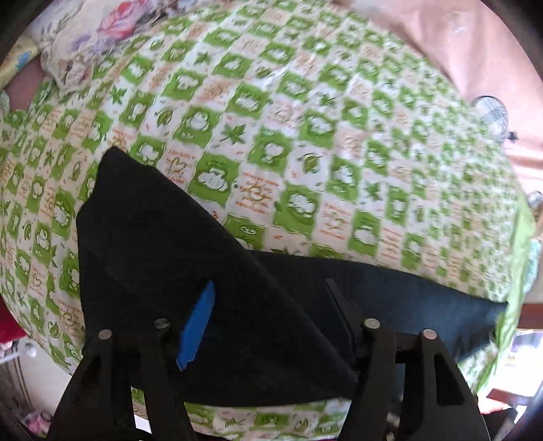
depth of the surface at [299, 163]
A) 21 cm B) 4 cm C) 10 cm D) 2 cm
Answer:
A
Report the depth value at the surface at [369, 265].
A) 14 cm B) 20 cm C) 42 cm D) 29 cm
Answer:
B
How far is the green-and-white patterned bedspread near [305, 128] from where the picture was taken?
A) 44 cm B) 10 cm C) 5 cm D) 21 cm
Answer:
D
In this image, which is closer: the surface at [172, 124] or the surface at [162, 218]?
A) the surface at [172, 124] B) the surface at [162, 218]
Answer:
B
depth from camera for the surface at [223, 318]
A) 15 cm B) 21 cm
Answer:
A
